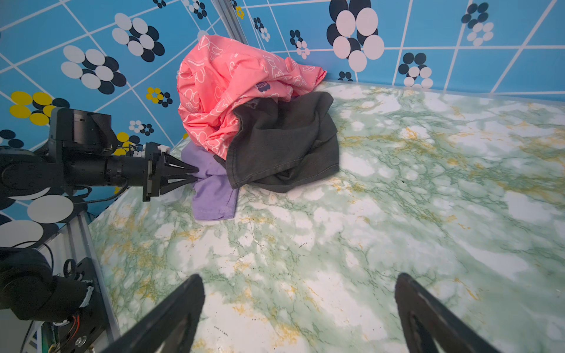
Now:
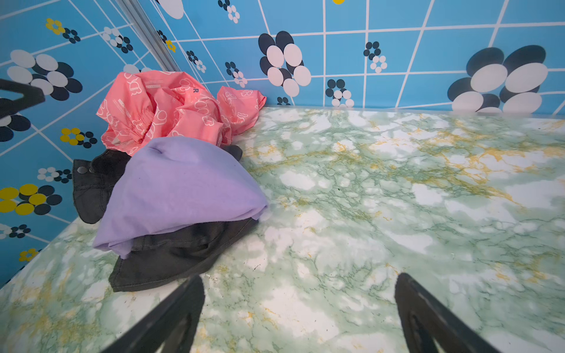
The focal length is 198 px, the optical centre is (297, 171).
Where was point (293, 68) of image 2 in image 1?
[364, 38]
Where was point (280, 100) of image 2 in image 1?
[342, 75]
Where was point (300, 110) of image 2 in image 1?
[364, 87]
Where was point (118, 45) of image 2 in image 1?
[195, 11]
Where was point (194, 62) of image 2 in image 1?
[260, 30]
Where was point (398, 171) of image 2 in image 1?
[486, 173]
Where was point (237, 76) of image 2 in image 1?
[300, 45]
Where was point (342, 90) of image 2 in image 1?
[421, 67]
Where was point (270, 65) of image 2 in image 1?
[338, 34]
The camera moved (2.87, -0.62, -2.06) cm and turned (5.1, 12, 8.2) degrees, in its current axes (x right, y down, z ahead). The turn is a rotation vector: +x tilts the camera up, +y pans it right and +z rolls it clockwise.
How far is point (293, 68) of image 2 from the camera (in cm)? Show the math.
In image 1: (364, 38)
Lens distortion: small, but non-square pixels can throw off triangulation
Depth by eye ~ 56.9 cm
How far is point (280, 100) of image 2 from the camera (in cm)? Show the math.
In image 1: (342, 75)
Lens distortion: small, but non-square pixels can throw off triangulation
Depth by eye ~ 66.7 cm
